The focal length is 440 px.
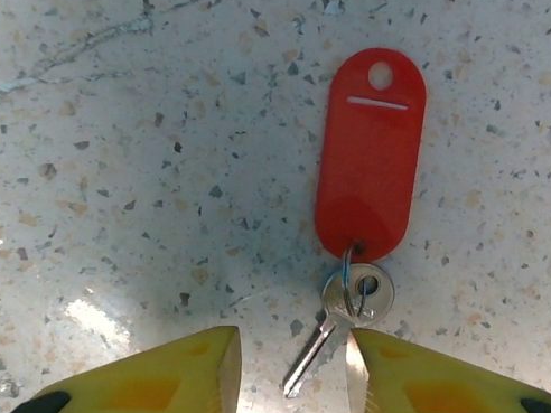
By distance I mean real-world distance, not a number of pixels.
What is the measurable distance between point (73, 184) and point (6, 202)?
0.015m

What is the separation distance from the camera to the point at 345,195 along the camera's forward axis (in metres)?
0.101

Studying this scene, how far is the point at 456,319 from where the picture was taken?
0.366 feet

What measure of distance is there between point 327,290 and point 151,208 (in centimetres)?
4.5

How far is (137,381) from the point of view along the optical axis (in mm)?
73

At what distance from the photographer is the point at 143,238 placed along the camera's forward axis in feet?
0.325

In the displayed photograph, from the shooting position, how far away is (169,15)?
0.297 feet

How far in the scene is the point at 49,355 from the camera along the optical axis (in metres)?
0.102

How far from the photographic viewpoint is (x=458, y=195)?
0.344 ft

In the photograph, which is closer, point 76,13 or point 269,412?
point 76,13

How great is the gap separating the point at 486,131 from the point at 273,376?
0.079 m

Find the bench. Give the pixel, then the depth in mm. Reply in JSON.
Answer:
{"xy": [99, 147], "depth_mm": 94}

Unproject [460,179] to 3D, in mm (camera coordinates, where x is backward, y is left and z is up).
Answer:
(-104, -45, 7)

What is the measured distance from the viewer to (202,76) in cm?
9.4

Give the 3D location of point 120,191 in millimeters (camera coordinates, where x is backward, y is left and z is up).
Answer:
(-97, 34, 3)

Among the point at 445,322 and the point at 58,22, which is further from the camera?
the point at 445,322

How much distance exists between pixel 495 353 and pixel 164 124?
0.335 feet
